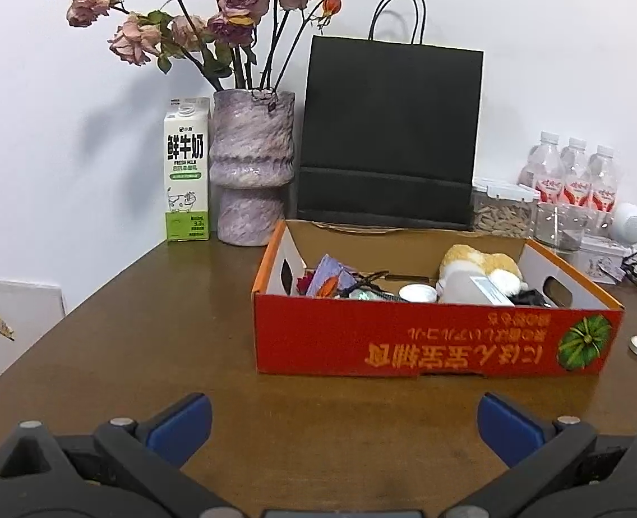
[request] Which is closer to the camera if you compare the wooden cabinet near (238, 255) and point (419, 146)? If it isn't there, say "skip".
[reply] skip
